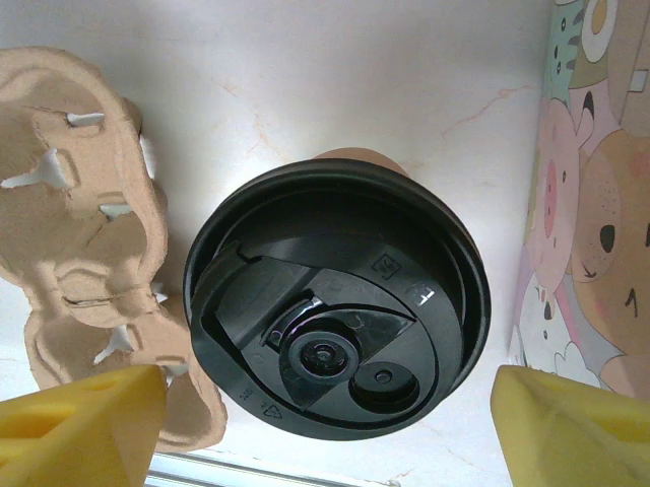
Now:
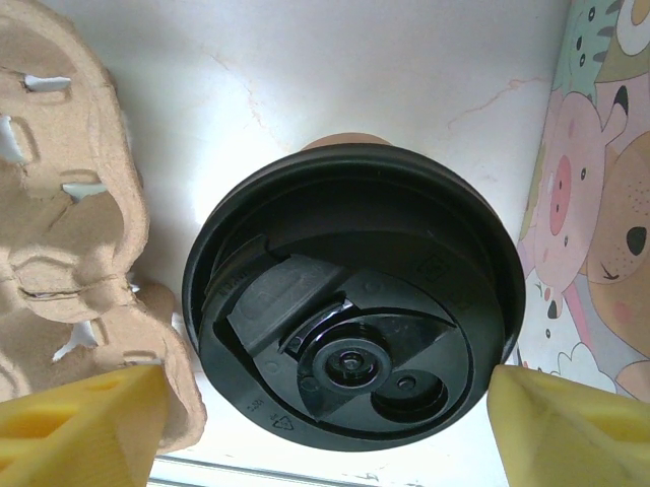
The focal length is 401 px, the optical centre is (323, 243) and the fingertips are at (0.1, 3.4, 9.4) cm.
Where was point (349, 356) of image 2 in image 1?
[322, 348]
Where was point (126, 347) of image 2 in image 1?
[158, 352]
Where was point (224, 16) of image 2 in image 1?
[231, 51]
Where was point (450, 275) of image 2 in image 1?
[402, 273]
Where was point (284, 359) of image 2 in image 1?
[267, 351]
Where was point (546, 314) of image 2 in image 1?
[543, 315]
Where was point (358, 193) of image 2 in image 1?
[320, 202]
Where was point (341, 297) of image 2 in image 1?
[310, 295]
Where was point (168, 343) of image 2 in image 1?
[188, 346]
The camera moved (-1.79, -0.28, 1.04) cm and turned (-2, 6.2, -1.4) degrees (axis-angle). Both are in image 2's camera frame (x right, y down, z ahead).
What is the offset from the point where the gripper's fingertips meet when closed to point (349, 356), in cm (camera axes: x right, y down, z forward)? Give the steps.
Match in image 1: (322, 348)
Lens distortion: small
Without the rotation = (322, 348) rotated by (2, -6.2, 1.4) degrees = (276, 333)
Disparity in x = 276 - 349 = -73 px
Pixels from centre = 276 - 323 = -47 px
Depth = (focal length × move right - pixels from centre × move ahead) / disparity = (401 × (-1.79) - (-47) × 1.04) / (-73) = (-717.79 - (-48.88)) / (-73) = -668.91 / (-73) = 9.2 cm
Right of the camera = (x - centre x) × depth / focal length = (349 - 323) × 9.2 / 401 = 0.6 cm
Down from the camera = (y - centre y) × depth / focal length = (356 - 243) × 9.2 / 401 = 2.6 cm
Offset = (right, down, depth) - fingertips = (0.6, 2.6, 9.2) - (0.1, 3.4, 9.4) = (0.5, -0.8, -0.2) cm
Between the fingers? yes
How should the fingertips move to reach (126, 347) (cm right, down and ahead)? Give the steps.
Match in image 1: (158, 352)
Lens distortion: small
Without the rotation = (158, 352) rotated by (2, -6.2, 1.4) degrees = (104, 338)
Disparity in x = 104 - 126 = -22 px
Pixels from centre = 104 - 323 = -219 px
Depth = (focal length × move right - pixels from centre × move ahead) / disparity = (401 × (-1.79) - (-219) × 1.04) / (-22) = (-717.79 - (-227.76)) / (-22) = -490.03 / (-22) = 22.3 cm
Right of the camera ≈ -11.1 cm
Down from the camera ≈ 5.9 cm
Offset = (right, down, depth) - fingertips = (-11.1, 5.9, 22.3) - (0.1, 3.4, 9.4) = (-11.2, 2.5, 12.9) cm
Between the fingers? no
